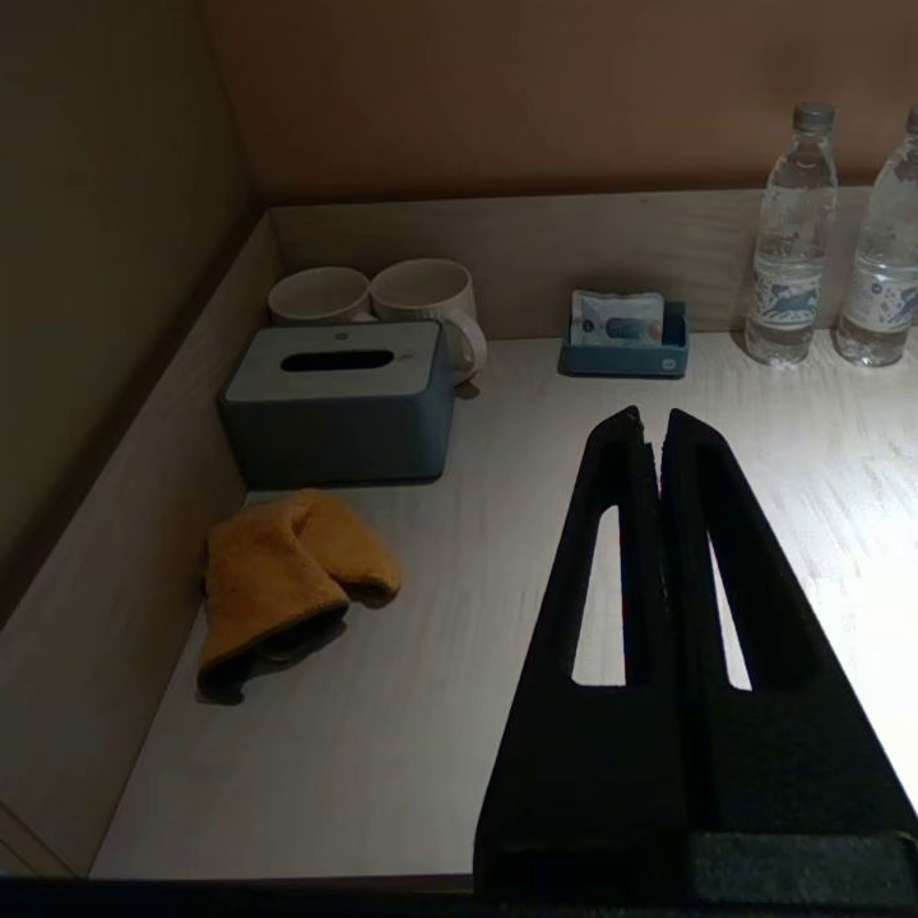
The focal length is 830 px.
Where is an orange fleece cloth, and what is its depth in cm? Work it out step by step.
Location: (296, 550)
Opposite edges: (208, 626), (362, 521)
Apparent size = sqrt((362 - 208)^2 + (626 - 521)^2) = 186 px
Actual size: about 12.5 cm
Depth = focal length * actual size / apparent size = 830 * 12.5 / 186 = 55.8 cm
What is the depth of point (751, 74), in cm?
68.9
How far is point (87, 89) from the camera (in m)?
0.49
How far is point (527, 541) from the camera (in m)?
0.63
